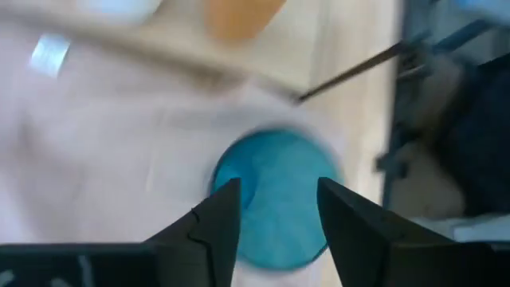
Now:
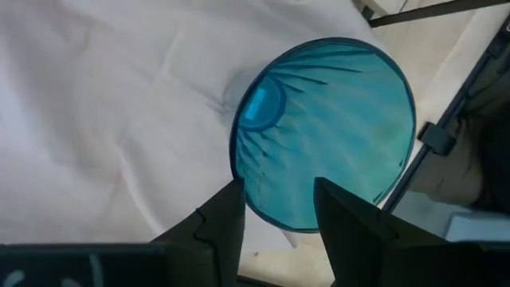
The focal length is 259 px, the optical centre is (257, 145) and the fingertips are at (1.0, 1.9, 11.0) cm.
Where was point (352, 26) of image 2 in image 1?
[282, 110]
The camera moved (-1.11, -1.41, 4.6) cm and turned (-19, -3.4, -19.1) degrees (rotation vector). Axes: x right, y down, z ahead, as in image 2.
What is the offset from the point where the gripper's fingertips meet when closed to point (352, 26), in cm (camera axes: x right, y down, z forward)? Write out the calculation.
Same point in image 1: (282, 110)
Lens distortion: small
Without the rotation = (282, 110) rotated by (19, 3.4, 19.1) degrees = (327, 30)
Shift in x = 327 − 352 = -25 px
Pixels from centre = 327 − 257 = 70 px
Depth = (focal length × move right − pixels from centre × move ahead) ÷ shift = (259 × (-1.11) − 70 × 4.6) ÷ (-25) = (-287.49 − 322) ÷ (-25) = -609.49 ÷ (-25) = 24.4 cm
Right of the camera ≈ 9.1 cm
Down from the camera ≈ -11.3 cm
Offset = (right, down, depth) − fingertips = (9.1, -11.3, 24.4) − (1.0, 1.9, 11.0) = (8.1, -13.2, 13.4) cm
If I closed now, would that point be between the fingertips? no
